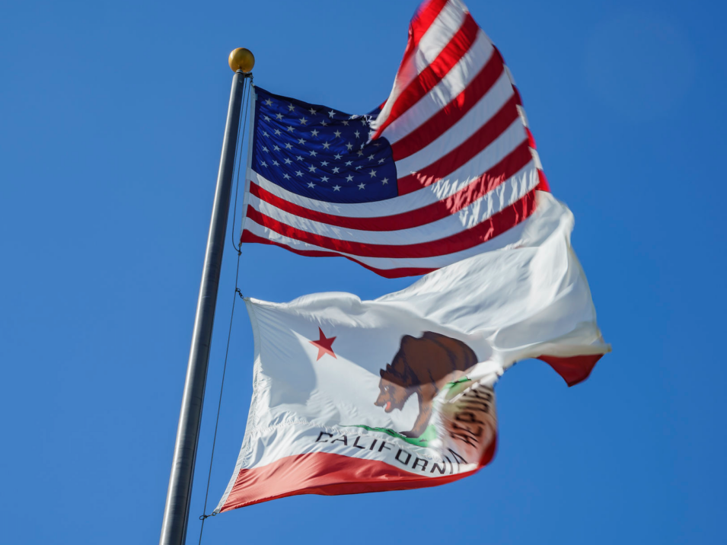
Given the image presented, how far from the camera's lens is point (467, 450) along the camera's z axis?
9066 millimetres

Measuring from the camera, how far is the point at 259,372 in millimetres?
9725

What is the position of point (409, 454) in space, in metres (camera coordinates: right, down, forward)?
(0.48, 1.90, 9.04)

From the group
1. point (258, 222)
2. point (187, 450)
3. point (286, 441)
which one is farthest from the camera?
point (258, 222)

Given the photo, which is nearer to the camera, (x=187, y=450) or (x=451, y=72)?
(x=187, y=450)

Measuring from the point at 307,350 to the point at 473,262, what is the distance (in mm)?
2536

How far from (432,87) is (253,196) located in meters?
3.28

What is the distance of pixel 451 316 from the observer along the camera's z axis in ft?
34.9

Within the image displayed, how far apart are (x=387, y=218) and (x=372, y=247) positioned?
22.1 inches

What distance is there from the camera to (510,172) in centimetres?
1176

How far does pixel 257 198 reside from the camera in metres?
11.0

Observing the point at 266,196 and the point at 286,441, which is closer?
the point at 286,441

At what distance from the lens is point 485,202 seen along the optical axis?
11.7m

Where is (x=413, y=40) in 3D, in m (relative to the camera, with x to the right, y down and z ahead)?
(0.73, -3.38, 12.61)

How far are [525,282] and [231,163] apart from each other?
383cm

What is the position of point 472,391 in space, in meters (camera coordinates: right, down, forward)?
(1.21, 1.33, 9.61)

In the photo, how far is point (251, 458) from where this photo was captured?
29.2ft

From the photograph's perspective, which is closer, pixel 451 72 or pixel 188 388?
pixel 188 388

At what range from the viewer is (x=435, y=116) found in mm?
12403

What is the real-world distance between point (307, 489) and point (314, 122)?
5.44m

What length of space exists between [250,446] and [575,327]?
390cm

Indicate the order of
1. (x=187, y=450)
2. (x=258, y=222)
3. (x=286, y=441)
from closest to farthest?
(x=187, y=450) < (x=286, y=441) < (x=258, y=222)

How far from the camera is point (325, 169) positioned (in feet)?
38.6
